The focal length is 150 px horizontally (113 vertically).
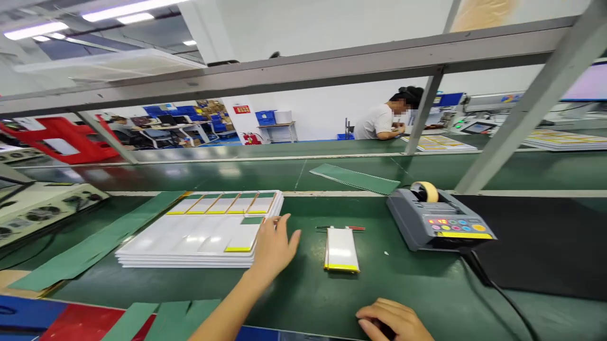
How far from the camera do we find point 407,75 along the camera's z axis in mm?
577

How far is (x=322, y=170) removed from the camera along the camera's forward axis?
0.784 metres

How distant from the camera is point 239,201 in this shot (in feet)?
1.746

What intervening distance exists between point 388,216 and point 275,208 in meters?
0.368

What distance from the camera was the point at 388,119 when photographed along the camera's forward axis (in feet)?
4.146

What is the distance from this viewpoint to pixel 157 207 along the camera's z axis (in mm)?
609

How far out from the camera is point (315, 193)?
24.24 inches

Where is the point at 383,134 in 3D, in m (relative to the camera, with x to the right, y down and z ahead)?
(0.605, -0.391, 1.234)

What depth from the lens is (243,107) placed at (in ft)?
10.239

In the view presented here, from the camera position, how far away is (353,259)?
13.00 inches

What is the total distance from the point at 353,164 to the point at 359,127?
73.7cm

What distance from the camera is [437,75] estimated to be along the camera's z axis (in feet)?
2.051

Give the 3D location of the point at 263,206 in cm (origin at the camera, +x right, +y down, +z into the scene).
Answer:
(-15.7, 16.4, 49.8)

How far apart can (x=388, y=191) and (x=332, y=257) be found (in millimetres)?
395

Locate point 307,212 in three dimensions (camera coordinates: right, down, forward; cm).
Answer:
(-1.0, 19.8, 51.8)

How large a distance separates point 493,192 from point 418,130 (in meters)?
0.498
